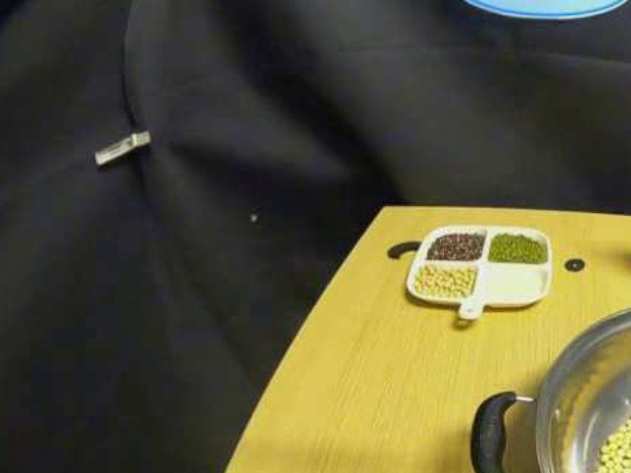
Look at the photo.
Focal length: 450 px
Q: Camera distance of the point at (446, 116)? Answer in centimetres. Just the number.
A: 62.8
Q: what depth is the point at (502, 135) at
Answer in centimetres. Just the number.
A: 61.7
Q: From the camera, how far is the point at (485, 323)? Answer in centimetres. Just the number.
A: 40.3
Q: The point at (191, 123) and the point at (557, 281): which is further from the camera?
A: point at (191, 123)
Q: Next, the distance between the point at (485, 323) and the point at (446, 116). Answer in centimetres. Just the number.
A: 38.1
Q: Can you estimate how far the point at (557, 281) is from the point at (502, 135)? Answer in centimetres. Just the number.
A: 29.6
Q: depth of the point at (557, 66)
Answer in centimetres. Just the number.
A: 54.4
